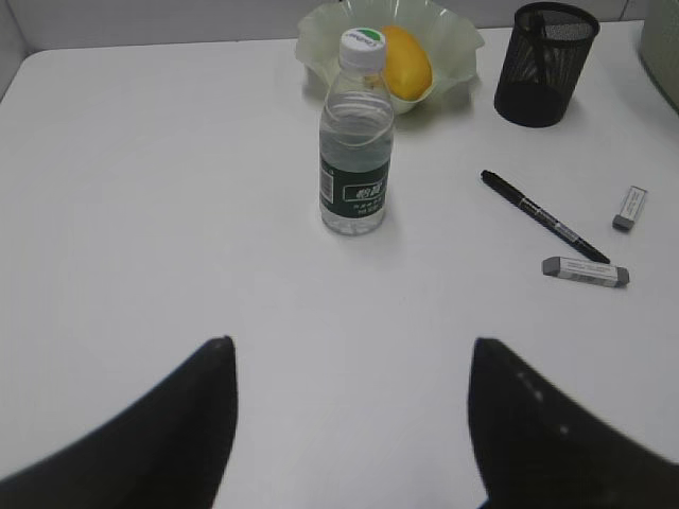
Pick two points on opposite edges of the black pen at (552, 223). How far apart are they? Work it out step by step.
Actual span ≈ 13.8 cm
Edges: (481, 172), (607, 263)
Apparent span = √((607 − 481)² + (263 − 172)²) = 155 px
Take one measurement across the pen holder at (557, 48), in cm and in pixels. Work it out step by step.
Actual span ≈ 7.3 cm
Edges: (506, 55), (579, 73)
Apparent span = √((579 − 506)² + (73 − 55)²) = 75 px
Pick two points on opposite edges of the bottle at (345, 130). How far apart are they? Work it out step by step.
Actual span ≈ 5.4 cm
Edges: (319, 129), (391, 134)
Apparent span = √((391 − 319)² + (134 − 129)²) = 72 px
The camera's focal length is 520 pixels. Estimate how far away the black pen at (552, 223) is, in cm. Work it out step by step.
Depth = focal length × actual span ÷ apparent span = 520 × 13.8 ÷ 155 = 46.3 cm
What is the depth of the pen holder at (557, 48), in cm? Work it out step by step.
Depth = focal length × actual span ÷ apparent span = 520 × 7.3 ÷ 75 = 50.6 cm
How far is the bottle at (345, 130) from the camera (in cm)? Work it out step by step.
Depth = focal length × actual span ÷ apparent span = 520 × 5.4 ÷ 72 = 39.0 cm
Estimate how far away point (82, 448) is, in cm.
7.6
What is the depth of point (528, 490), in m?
0.085
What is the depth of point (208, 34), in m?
0.662
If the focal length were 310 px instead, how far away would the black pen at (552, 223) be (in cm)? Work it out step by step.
Depth = focal length × actual span ÷ apparent span = 310 × 13.8 ÷ 155 = 27.6 cm
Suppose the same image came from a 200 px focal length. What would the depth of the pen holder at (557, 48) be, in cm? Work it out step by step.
Depth = focal length × actual span ÷ apparent span = 200 × 7.3 ÷ 75 = 19.5 cm
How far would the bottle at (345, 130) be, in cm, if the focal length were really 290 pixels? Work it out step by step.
Depth = focal length × actual span ÷ apparent span = 290 × 5.4 ÷ 72 = 21.8 cm
